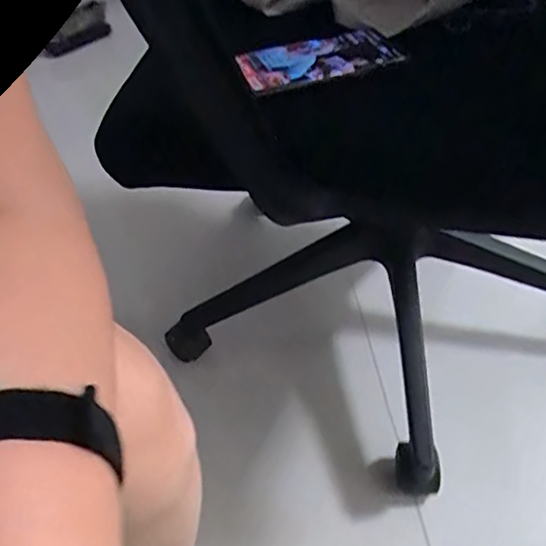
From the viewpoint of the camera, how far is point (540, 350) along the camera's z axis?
78.9 cm

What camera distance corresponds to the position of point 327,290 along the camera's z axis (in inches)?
31.32

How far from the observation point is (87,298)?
24.0cm

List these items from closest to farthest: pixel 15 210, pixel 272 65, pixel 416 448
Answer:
1. pixel 15 210
2. pixel 272 65
3. pixel 416 448

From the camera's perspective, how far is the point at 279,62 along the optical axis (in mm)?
484

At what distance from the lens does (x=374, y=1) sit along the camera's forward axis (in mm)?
507

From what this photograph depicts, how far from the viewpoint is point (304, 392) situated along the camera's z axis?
2.533 ft

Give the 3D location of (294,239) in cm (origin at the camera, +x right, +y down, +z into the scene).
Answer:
(3.5, -5.4, 92.3)

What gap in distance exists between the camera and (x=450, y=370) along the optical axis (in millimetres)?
870

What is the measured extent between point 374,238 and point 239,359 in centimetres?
24.8

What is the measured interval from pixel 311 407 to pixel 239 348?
0.425 feet

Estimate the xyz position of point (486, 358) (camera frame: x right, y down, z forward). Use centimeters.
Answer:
(30.5, 12.1, 82.8)

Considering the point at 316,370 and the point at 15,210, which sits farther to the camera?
the point at 316,370

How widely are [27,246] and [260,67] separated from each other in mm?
305

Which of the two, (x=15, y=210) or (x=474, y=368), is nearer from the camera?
(x=15, y=210)

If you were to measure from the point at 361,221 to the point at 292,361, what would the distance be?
21.1 centimetres

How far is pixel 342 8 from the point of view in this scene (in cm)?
53.4

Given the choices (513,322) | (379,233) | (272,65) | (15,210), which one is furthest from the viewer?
(513,322)

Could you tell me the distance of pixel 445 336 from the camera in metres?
0.85

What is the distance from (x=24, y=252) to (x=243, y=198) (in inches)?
29.77

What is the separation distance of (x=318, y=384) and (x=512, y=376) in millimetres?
282

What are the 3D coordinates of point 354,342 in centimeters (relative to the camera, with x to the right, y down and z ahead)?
(11.4, 9.8, 81.4)
